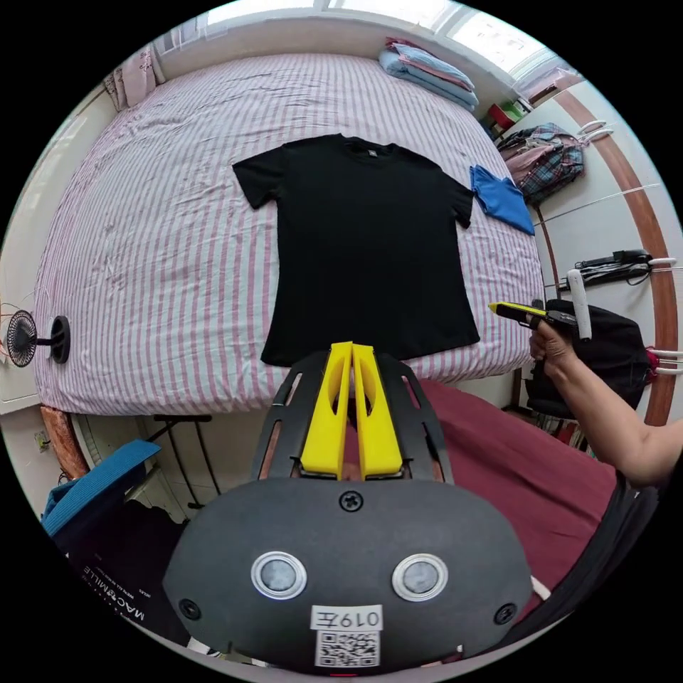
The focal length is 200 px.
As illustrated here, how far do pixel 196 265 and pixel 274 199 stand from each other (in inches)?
10.34

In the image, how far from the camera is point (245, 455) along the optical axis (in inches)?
40.63

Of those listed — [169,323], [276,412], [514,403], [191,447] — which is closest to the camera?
[276,412]

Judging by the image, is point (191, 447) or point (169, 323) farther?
point (191, 447)

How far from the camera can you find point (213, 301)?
0.410m

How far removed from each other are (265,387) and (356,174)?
634 millimetres

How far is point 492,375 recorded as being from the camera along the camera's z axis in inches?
24.09

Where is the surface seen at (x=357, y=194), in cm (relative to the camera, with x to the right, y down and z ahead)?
(3.4, -41.9, 45.4)

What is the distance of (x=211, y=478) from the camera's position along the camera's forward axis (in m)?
0.979

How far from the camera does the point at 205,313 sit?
40.7 cm

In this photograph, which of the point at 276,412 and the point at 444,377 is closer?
the point at 276,412

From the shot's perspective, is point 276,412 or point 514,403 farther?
point 514,403

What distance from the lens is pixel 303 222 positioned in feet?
1.413

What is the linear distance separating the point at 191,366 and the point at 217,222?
37.5 cm

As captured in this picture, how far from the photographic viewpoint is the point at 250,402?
0.444 m

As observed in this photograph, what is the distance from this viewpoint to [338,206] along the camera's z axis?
446 millimetres

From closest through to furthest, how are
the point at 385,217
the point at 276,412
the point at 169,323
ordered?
the point at 276,412 < the point at 169,323 < the point at 385,217

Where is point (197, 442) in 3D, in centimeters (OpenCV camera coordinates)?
(-93.1, 59.7, 96.2)

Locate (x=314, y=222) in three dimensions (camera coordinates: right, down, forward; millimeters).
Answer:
(-76, -310, 436)

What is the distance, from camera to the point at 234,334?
1.385 ft

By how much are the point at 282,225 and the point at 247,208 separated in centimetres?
12.4

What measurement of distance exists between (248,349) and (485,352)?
681 mm

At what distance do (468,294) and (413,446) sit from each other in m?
0.614
